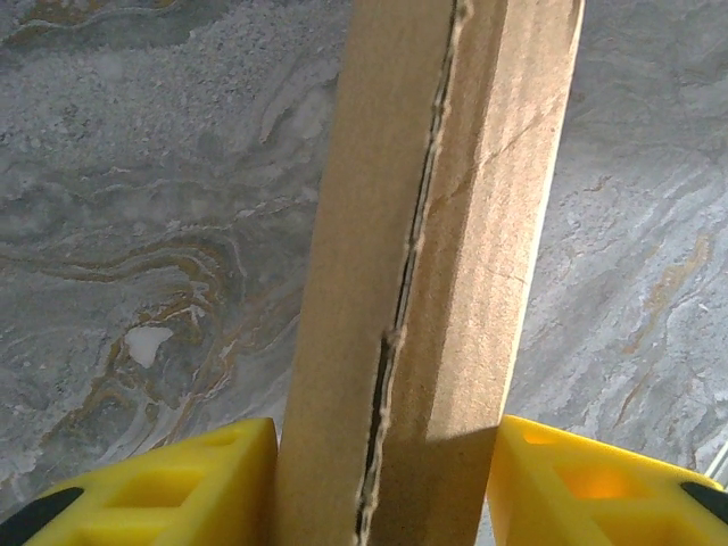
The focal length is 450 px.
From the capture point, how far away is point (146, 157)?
20.4 cm

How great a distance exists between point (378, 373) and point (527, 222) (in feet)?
0.118

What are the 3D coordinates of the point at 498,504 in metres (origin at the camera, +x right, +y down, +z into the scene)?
(0.024, 0.042, 0.082)

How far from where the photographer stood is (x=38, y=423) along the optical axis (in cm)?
20.7

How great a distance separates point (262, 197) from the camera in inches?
8.32

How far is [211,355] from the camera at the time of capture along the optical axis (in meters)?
0.214

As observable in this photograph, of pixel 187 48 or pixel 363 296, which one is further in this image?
pixel 187 48

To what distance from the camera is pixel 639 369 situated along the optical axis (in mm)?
240

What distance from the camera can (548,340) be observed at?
0.232 metres

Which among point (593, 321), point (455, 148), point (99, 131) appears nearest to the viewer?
point (455, 148)

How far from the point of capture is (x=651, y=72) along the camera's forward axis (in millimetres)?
228

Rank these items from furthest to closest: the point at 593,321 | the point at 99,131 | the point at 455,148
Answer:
1. the point at 593,321
2. the point at 99,131
3. the point at 455,148

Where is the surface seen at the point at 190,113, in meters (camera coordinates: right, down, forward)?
(-0.083, -0.074, 0.205)

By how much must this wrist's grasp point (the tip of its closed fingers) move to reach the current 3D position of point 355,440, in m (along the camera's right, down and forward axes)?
(-0.003, -0.009, -0.024)

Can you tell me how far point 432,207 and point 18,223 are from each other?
0.215 m

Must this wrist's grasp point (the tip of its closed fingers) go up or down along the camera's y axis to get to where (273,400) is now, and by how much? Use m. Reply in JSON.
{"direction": "down", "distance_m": 0.027}

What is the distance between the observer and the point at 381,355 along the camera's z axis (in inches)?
2.71

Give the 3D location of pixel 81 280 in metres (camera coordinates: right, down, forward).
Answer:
(-0.134, 0.003, 0.205)

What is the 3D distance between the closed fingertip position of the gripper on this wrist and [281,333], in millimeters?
132

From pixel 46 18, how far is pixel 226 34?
78 millimetres

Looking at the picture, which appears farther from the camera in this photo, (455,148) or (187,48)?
(187,48)

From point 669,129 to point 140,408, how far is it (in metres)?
0.303

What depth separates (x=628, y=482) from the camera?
0.065m

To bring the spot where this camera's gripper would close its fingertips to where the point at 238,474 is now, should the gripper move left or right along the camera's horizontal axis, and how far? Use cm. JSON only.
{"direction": "left", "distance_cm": 2.2}

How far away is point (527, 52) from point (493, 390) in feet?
0.187

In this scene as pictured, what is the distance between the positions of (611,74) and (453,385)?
223mm

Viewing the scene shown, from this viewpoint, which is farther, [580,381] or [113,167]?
[580,381]
